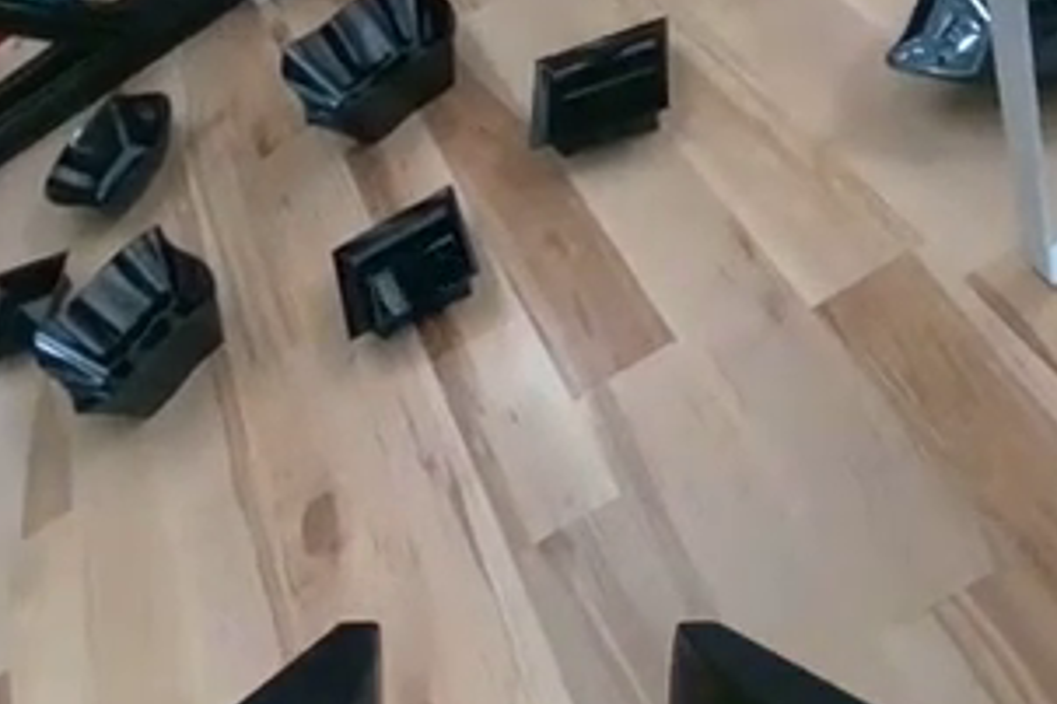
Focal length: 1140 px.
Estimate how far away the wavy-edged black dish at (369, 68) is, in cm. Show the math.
Actual size ≈ 8.8 cm
Edges: (306, 111), (453, 9)
Apparent size = sqrt((453 - 306)^2 + (111 - 9)^2) = 179 px
Distance = focal length * actual size / apparent size = 1140 * 8.8 / 179 = 56.0 cm
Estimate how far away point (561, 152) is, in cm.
50.2
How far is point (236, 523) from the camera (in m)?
0.475
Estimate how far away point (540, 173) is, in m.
0.506
